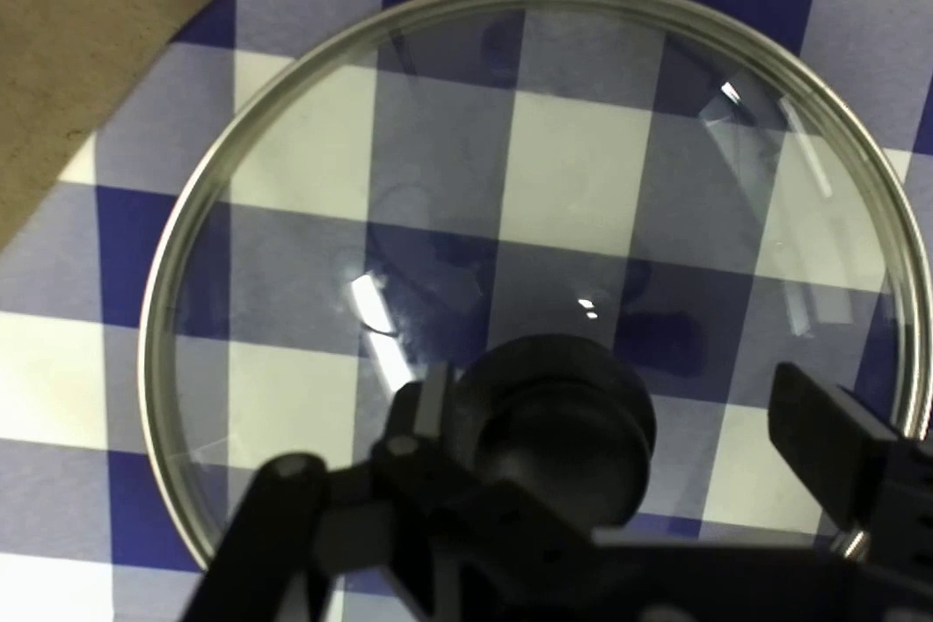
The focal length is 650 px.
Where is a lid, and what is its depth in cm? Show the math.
Position in the image: (515, 170)
Opposite edges: (149, 288), (924, 260)
Size in pixels = √((924 - 149)² + (288 - 260)²) = 776 px
True size ≈ 24.1 cm
Depth = focal length · true size / size in pixels = 650 · 24.1 / 776 = 20.2 cm
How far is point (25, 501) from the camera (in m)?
0.224
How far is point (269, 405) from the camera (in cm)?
21.5
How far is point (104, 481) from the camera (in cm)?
22.2
